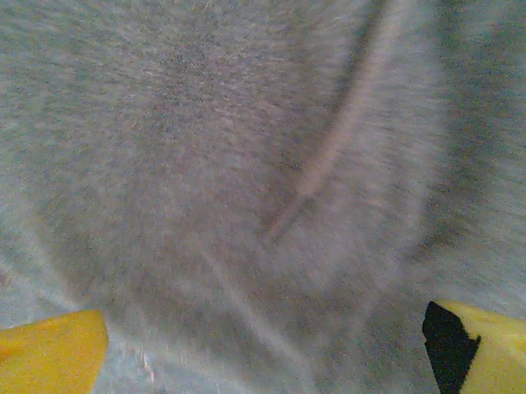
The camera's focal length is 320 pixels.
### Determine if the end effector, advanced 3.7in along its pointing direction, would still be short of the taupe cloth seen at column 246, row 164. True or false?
False.

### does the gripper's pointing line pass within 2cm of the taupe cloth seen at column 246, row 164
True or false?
False.

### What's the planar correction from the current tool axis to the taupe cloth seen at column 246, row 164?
0.3in left / 1.2in up.

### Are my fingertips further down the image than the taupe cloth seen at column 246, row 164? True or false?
True.

